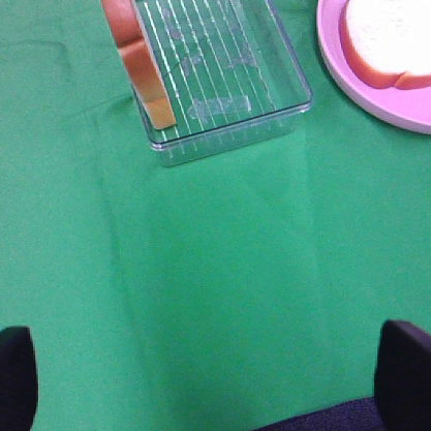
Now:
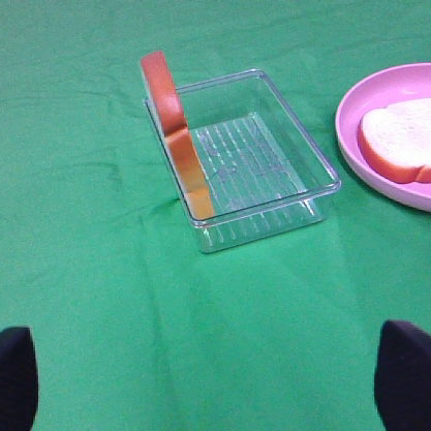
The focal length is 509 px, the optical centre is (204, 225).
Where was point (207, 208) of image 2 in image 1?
[167, 117]
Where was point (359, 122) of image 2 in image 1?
[343, 6]
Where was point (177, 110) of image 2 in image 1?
[130, 16]
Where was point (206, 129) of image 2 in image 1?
[169, 1]
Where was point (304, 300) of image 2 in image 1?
[263, 222]
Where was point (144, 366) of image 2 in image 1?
[102, 287]
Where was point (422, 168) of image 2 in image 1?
[402, 75]
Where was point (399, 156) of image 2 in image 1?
[381, 58]
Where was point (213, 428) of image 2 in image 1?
[169, 349]
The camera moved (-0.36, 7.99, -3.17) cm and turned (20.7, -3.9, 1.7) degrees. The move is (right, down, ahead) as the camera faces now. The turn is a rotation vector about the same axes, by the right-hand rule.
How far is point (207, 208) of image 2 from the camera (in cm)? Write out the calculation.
In image 1: (167, 117)
Lens distortion: small
Without the rotation = (167, 117) rotated by (-20.7, 3.9, -1.7) degrees = (202, 304)
Shift in y = 304 - 208 = 96 px
Pixels from centre = 304 - 225 = 79 px
Depth = (focal length * move down - pixels from centre * move ahead) / shift = (509 * 7.99 - 79 * (-3.17)) / 96 = (4066.91 - (-250.43)) / 96 = 4317.34 / 96 = 45.0 cm
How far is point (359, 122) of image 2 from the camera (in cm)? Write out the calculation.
In image 1: (343, 6)
Lens distortion: small
Without the rotation = (343, 6) rotated by (-20.7, 3.9, -1.7) degrees = (364, 196)
Shift in y = 196 - 122 = 74 px
Pixels from centre = 196 - 225 = -29 px
Depth = (focal length * move down - pixels from centre * move ahead) / shift = (509 * 7.99 - (-29) * (-3.17)) / 74 = (4066.91 - 91.93) / 74 = 3974.98 / 74 = 53.7 cm
